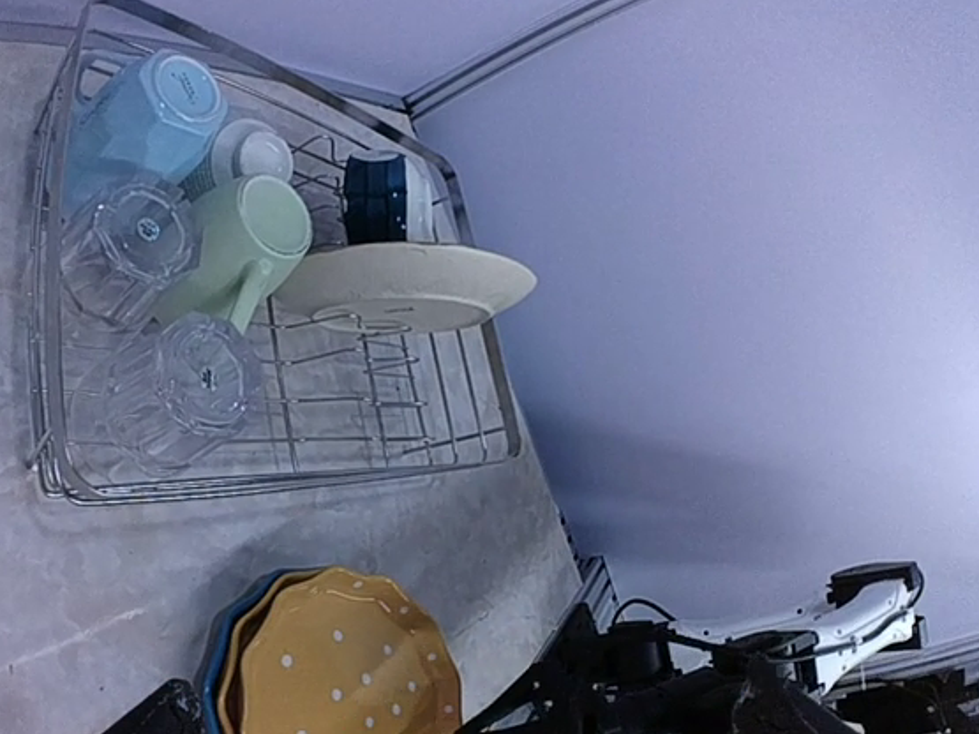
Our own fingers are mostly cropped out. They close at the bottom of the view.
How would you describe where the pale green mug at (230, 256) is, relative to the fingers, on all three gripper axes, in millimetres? 130 left; 18 up; 272 forward
